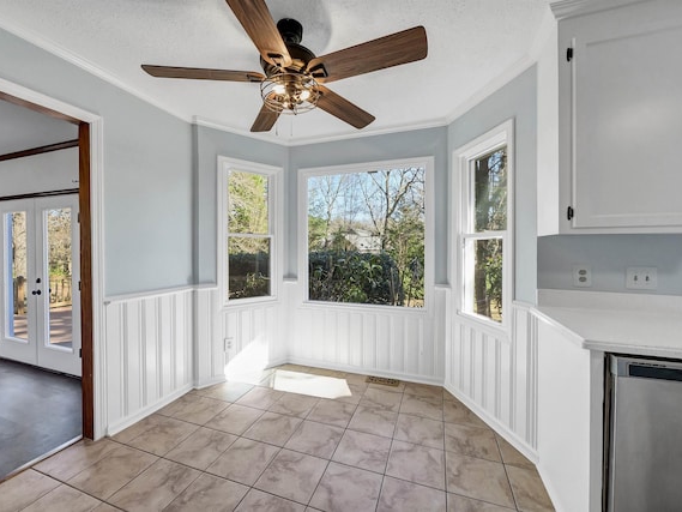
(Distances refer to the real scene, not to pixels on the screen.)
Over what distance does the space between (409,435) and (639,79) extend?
2.43 metres

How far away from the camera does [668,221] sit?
1.51 metres

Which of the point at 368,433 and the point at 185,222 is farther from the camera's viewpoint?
the point at 185,222

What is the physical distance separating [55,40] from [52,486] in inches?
101

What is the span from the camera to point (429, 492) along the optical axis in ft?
5.66

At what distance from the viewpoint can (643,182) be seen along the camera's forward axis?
153cm

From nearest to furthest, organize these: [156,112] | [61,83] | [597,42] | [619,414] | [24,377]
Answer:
[619,414] < [597,42] < [61,83] < [156,112] < [24,377]

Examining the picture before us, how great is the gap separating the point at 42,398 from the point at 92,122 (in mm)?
2468

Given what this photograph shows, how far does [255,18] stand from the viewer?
1177mm

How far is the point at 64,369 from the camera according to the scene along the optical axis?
3.21 meters

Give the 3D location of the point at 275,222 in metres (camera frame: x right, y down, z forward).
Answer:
(-0.75, -0.38, 3.46)

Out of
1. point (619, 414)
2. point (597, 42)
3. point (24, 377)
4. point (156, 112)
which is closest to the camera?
point (619, 414)

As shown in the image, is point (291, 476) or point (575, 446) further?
point (291, 476)

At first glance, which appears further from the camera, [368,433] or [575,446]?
[368,433]

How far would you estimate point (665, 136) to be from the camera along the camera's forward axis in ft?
4.90

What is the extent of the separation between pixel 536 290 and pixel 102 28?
117 inches

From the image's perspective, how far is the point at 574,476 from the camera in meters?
1.39

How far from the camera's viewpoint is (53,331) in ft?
10.9

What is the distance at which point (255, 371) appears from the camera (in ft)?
10.8

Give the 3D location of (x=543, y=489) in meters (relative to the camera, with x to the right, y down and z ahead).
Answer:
(1.13, 1.31, 1.77)

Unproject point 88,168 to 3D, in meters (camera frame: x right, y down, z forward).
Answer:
(-1.76, -0.61, 2.08)

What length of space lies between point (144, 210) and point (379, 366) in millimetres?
2608

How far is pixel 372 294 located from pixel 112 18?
2.87 metres
